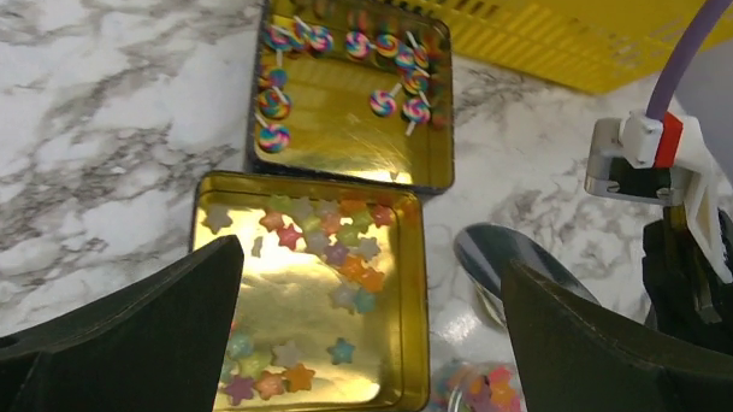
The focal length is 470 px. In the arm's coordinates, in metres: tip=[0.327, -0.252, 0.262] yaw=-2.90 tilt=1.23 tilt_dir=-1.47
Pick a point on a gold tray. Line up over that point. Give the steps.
Gold tray: at (284, 302)
Going straight down, the gripper lands at: (265, 331)
Offset right in the picture ≈ 0.013 m
Offset up in the picture ≈ 0.023 m
Picture right, in the arm's axes = (cos(yaw), sin(yaw)) = (cos(-2.90), sin(-2.90)) = (-0.971, -0.239)
Picture up, in the arm's axes = (-sin(yaw), cos(yaw)) = (0.239, -0.971)
Move = offset right × picture right + offset up × picture up = 0.013 × (-0.971, -0.239) + 0.023 × (0.239, -0.971) = (-0.007, -0.025) m
Target = tip + move = (0.327, -0.252) + (-0.007, -0.025) = (0.320, -0.277) m
Distance to move = √((-0.007)² + (-0.025)²) = 0.026 m
Lined up already (within 0.02 m)? 0.026 ≥ 0.02, so no
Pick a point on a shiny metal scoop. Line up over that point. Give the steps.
Shiny metal scoop: at (485, 247)
Going straight down, the gripper lands at: (265, 331)
Offset right in the picture ≈ 0.099 m
Offset up in the picture ≈ 0.037 m
Picture right, in the arm's axes = (cos(yaw), sin(yaw)) = (cos(-2.90), sin(-2.90)) = (-0.971, -0.239)
Picture up, in the arm's axes = (-sin(yaw), cos(yaw)) = (0.239, -0.971)
Move = offset right × picture right + offset up × picture up = 0.099 × (-0.971, -0.239) + 0.037 × (0.239, -0.971) = (-0.087, -0.060) m
Target = tip + move = (0.327, -0.252) + (-0.087, -0.060) = (0.240, -0.312) m
Distance to move = √((-0.087)² + (-0.060)²) = 0.106 m
Lined up already (within 0.02 m)? 0.106 ≥ 0.02, so no
